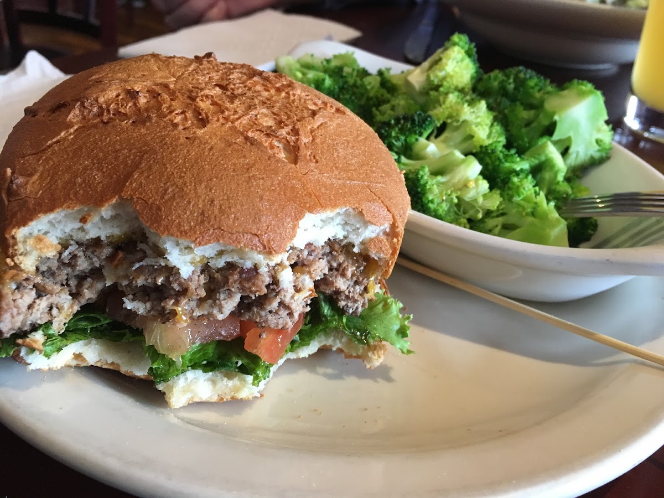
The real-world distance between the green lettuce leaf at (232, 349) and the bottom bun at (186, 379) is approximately 1.7 cm.
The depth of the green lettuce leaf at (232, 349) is 24.5 cm.
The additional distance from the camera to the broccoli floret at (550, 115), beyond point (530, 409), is 8.2 cm.
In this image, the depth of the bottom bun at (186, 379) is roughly 23.6 cm.
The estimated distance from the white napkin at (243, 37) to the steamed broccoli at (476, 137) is 17.0 cm.
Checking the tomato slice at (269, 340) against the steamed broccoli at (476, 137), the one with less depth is the tomato slice.
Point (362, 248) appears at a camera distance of 24.3 cm.
